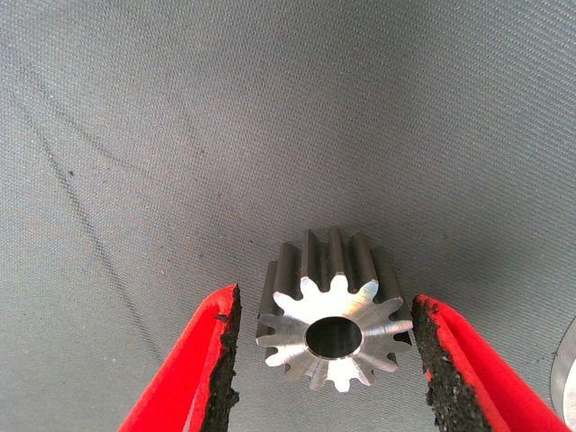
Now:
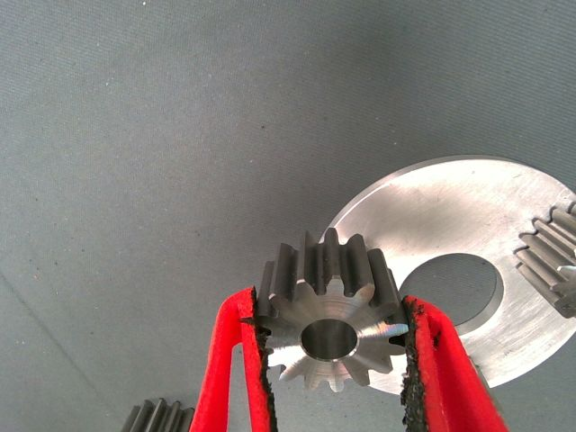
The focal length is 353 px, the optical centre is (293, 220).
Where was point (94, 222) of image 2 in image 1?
[285, 199]
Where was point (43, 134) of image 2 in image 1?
[250, 33]
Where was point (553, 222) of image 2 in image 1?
out of view
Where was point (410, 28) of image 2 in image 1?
out of view
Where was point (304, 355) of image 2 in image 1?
moved
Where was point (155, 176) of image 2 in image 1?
[420, 135]
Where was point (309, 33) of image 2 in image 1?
out of view
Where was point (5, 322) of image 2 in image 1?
[91, 330]
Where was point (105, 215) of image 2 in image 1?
[308, 189]
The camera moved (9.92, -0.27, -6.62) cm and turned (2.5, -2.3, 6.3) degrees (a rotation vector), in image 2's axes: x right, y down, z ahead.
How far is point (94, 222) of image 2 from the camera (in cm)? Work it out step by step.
Same point in image 1: (285, 199)
Lens distortion: small
Corrected for the turn = (285, 199) rotated by (-2.5, 2.3, -6.3) degrees = (298, 215)
Shift in x = 298 − 94 = 204 px
Pixels from centre = 298 − 293 = 5 px
Depth = (focal length × move right − pixels from centre × move ahead) / shift = (353 × 9.92 − 5 × (-6.62)) / 204 = (3501.76 − (-33.1)) / 204 = 3534.86 / 204 = 17.3 cm
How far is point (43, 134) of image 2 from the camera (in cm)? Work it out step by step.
Same point in image 1: (250, 33)
Lens distortion: small
Corrected for the turn = (250, 33) rotated by (-2.5, 2.3, -6.3) degrees = (246, 58)
Shift in x = 246 − 43 = 203 px
Pixels from centre = 246 − 293 = -47 px
Depth = (focal length × move right − pixels from centre × move ahead) / shift = (353 × 9.92 − (-47) × (-6.62)) / 203 = (3501.76 − 311.14) / 203 = 3190.62 / 203 = 15.7 cm
